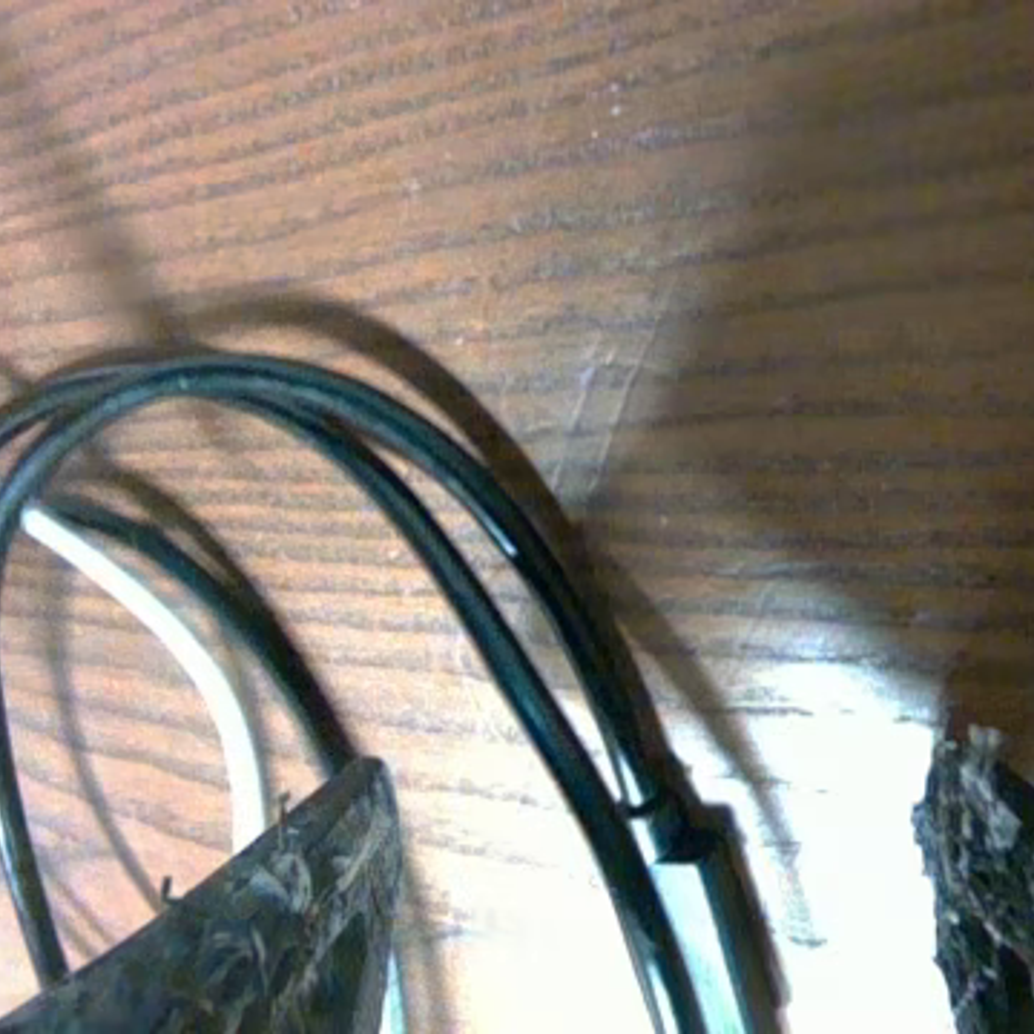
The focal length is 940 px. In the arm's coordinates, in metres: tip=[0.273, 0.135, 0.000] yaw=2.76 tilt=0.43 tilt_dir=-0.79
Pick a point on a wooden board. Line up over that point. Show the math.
Wooden board: at (1003, 325)
Going straight down, the gripper lands at: (693, 786)
Error right in the picture: about 0.028 m
Error up in the picture: about 0.053 m
Picture right, in the arm's axes = (cos(yaw), sin(yaw)) = (cos(2.76), sin(2.76)) = (-0.928, 0.372)
Picture up, in the arm's axes = (-sin(yaw), cos(yaw)) = (-0.372, -0.928)
Move = error right * picture right + error up * picture up = 0.028 * (-0.928, 0.372) + 0.053 * (-0.372, -0.928) = (-0.046, -0.039) m
Target = tip + move = (0.273, 0.135) + (-0.046, -0.039) = (0.227, 0.096) m
Length of the move = sqrt((-0.046)^2 + (-0.039)^2) = 0.060 m
Lined up before the move (within 0.02 m)? 0.060 >= 0.02, so no
